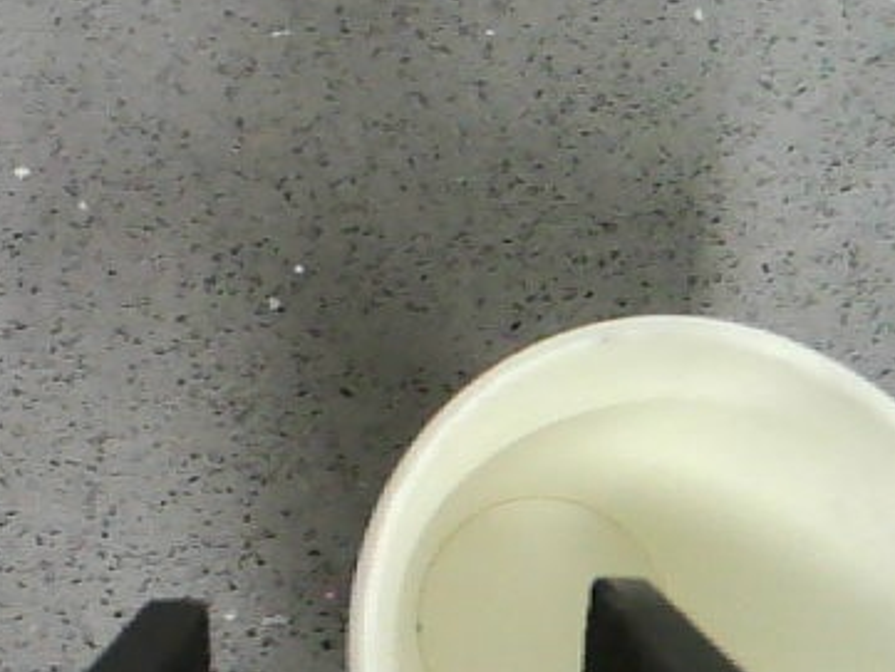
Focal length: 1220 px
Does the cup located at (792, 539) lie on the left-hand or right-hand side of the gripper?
Confirmed: right.
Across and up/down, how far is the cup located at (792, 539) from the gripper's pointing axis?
It's 2.5 in right and 0.9 in down.
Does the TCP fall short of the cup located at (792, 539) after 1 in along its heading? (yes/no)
Yes.
